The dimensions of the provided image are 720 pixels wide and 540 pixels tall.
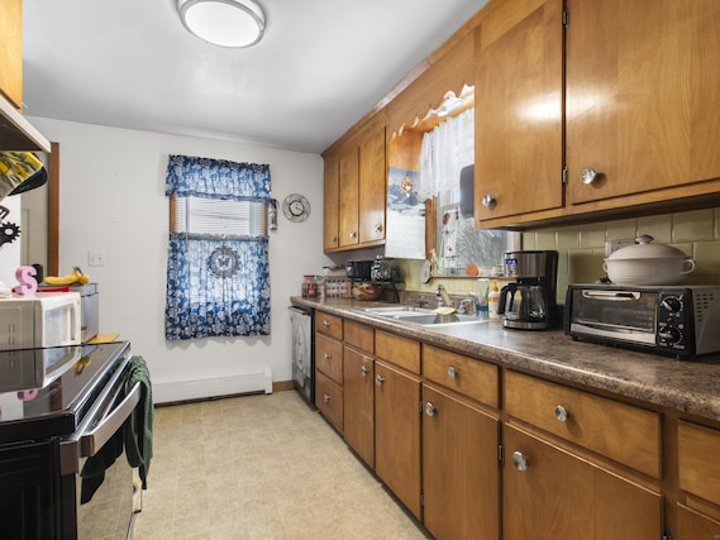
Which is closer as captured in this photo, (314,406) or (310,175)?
(314,406)

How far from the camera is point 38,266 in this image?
2.21 meters

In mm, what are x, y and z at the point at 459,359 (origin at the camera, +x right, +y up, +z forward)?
(356, -321, 1327)

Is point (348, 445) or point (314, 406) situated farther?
point (314, 406)

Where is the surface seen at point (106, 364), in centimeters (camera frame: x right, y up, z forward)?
(-77, -29, 112)

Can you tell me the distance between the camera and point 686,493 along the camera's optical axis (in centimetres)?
73

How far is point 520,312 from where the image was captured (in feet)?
4.88

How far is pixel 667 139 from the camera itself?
102 centimetres

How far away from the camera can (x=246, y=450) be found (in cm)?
235

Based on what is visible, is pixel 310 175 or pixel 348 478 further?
pixel 310 175

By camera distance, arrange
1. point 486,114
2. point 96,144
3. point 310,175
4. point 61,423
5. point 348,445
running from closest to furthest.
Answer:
point 61,423
point 486,114
point 348,445
point 96,144
point 310,175

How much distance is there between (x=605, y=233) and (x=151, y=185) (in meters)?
3.26

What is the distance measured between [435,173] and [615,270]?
1.48 meters

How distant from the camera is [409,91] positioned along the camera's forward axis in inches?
87.8

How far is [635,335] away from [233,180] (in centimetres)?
316

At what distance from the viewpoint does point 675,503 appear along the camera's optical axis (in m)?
0.75

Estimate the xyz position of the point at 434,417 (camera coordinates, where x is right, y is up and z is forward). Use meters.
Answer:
(0.29, -0.59, 1.47)

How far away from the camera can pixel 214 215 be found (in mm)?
3303

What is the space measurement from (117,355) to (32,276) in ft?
3.27

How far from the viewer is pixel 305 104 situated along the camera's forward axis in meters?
2.62

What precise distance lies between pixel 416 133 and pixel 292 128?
1089 millimetres

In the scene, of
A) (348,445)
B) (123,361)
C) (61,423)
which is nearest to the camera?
(61,423)

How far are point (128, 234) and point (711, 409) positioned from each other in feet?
11.7
